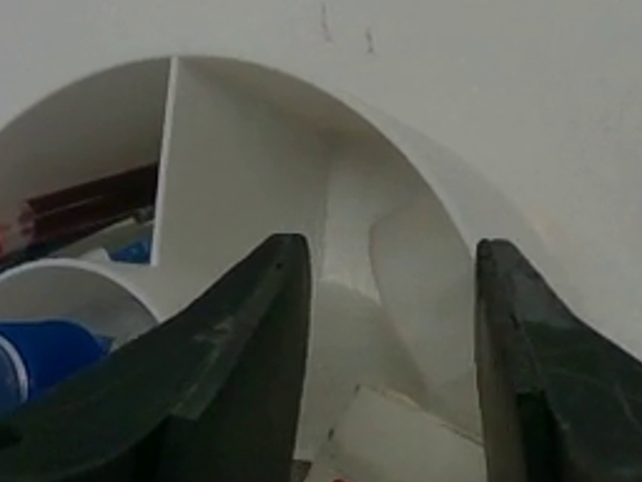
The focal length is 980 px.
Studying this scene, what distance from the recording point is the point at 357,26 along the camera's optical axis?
0.920 ft

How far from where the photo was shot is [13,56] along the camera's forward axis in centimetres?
34.2

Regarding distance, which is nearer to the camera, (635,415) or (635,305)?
(635,415)

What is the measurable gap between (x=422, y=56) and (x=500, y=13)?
0.025 m

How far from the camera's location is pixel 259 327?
4.41 inches

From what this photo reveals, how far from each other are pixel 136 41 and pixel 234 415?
23.9 centimetres

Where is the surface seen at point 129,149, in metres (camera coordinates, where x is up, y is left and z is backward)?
(0.020, 0.040, -0.211)

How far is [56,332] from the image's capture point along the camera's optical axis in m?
0.164

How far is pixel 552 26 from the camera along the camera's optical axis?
0.252 m

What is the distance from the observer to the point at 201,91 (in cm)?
19.1

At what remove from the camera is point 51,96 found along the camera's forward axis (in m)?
0.203

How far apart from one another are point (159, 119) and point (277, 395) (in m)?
0.093

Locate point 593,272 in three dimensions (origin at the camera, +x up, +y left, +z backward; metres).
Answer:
(-0.008, -0.068, -0.241)

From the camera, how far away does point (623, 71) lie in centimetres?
24.2

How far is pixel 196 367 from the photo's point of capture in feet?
0.315

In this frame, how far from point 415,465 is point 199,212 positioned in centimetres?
6.3

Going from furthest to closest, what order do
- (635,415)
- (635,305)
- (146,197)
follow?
(635,305) → (146,197) → (635,415)

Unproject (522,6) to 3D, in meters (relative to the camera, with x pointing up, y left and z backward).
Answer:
(0.063, -0.054, -0.257)

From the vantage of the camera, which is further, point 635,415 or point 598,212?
point 598,212

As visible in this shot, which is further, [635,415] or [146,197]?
[146,197]

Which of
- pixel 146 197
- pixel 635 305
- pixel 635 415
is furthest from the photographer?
pixel 635 305

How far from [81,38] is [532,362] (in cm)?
26.8

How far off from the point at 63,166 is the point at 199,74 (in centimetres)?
4.1
